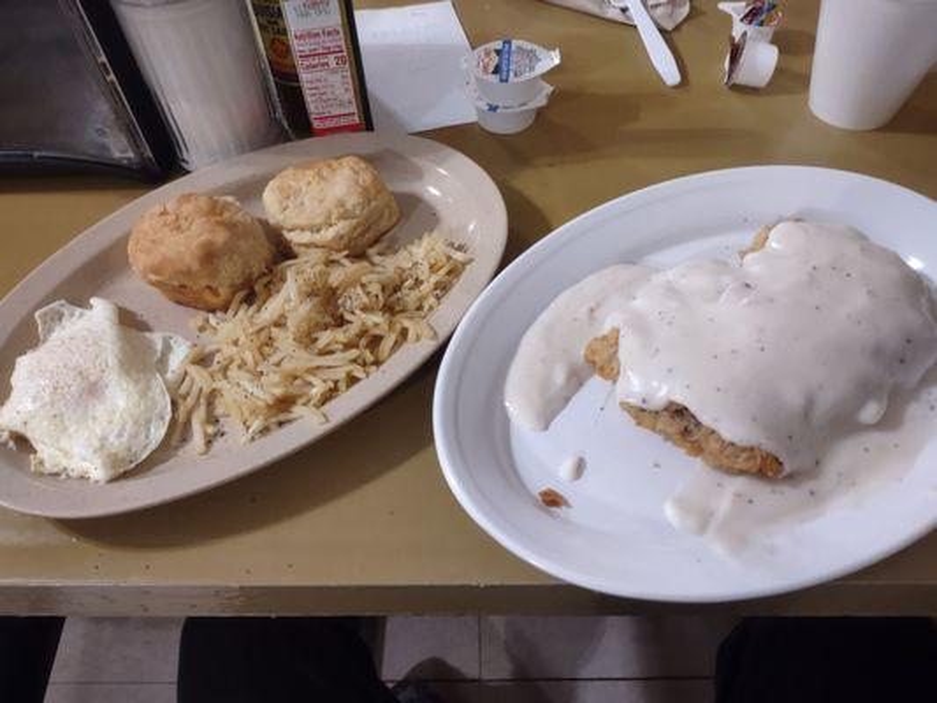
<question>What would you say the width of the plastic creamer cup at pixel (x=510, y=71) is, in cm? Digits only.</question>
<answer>4.6</answer>
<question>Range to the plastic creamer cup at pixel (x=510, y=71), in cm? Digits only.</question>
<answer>60.4</answer>
